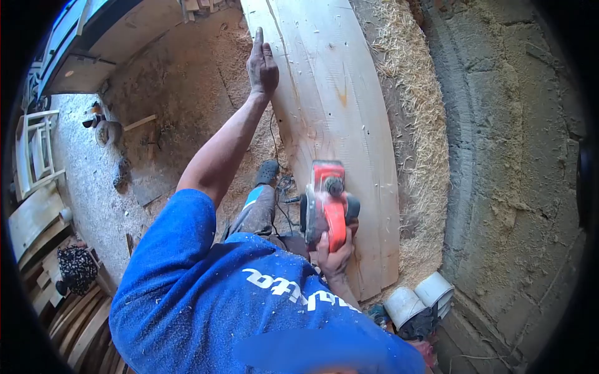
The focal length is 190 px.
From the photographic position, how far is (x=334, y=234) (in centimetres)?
38.7

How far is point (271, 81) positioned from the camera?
1.196ft

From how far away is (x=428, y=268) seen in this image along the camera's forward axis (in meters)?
0.74

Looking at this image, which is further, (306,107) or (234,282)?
(306,107)

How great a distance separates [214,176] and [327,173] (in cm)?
26.3

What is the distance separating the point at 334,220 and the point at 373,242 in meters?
0.30

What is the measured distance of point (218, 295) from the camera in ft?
0.55

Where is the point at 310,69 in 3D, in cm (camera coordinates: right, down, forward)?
(2.6, -28.7, 41.7)

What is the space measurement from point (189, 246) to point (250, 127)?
0.827 feet

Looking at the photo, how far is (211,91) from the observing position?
1077mm

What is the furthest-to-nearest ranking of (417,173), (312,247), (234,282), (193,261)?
(417,173)
(312,247)
(234,282)
(193,261)

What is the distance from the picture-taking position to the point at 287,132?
0.46 meters

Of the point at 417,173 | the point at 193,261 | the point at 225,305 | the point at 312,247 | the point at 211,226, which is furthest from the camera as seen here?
the point at 417,173

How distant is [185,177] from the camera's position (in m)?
0.26

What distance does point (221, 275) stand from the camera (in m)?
0.20

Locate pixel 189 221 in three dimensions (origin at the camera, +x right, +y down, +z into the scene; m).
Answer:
(-0.141, 0.048, 0.213)

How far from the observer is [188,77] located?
3.247 feet

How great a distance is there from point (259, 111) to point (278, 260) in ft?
0.98

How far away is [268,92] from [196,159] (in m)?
0.21

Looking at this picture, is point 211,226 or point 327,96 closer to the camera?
point 211,226

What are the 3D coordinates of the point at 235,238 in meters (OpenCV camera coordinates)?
(-0.191, 0.164, 0.534)

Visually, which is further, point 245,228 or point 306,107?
point 245,228

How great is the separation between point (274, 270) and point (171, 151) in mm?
1306
